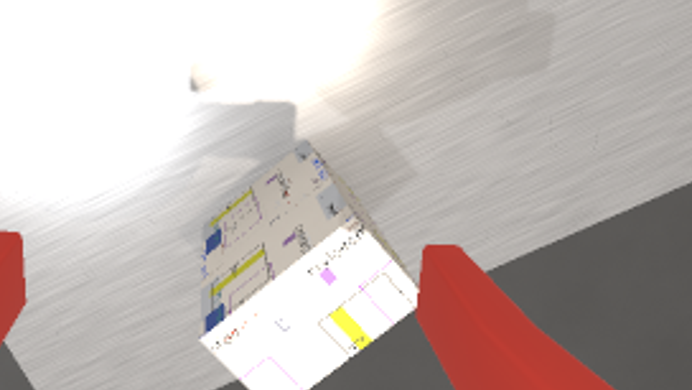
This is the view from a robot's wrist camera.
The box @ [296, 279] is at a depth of 19 centimetres.
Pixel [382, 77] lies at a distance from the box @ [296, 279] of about 12 centimetres.
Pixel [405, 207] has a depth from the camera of 30 centimetres.
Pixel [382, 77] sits 27 centimetres from the camera.
